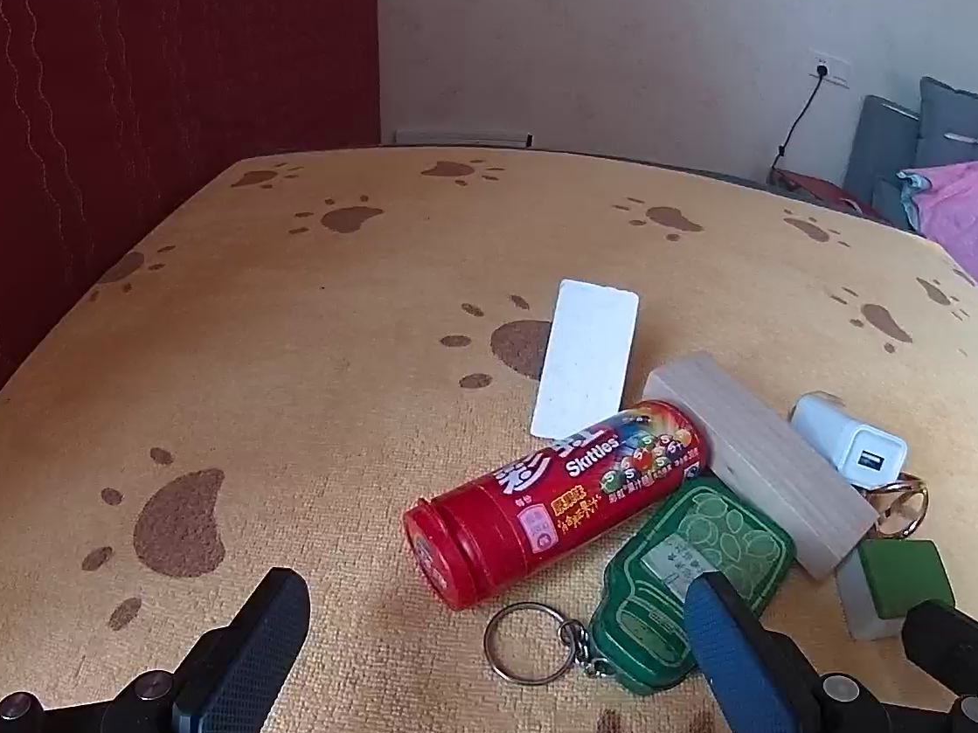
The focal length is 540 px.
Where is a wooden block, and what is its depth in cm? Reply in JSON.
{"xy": [762, 459], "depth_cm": 15.2}
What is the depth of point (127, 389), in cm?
19.8
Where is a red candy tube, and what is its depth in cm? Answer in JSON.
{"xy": [485, 535], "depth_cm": 12.8}
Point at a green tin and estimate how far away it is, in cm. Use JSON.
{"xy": [704, 527], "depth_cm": 14.4}
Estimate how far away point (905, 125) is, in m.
1.139
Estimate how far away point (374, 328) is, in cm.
23.2
